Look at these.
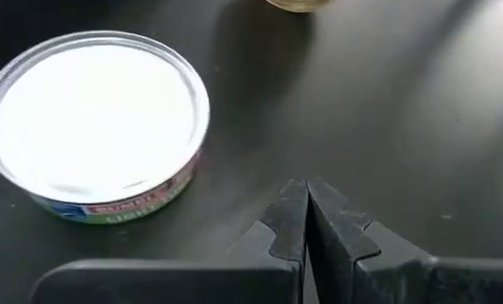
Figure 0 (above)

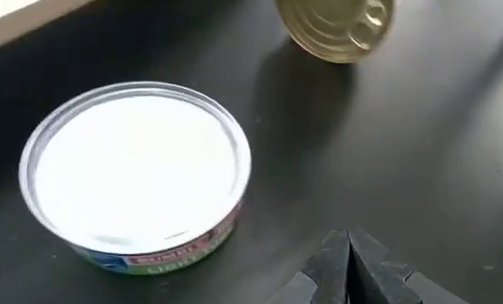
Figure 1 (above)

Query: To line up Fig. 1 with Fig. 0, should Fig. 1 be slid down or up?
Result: Up
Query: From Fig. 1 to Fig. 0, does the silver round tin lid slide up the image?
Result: Yes
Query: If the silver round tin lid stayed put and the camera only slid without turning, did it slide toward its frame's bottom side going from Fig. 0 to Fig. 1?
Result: No
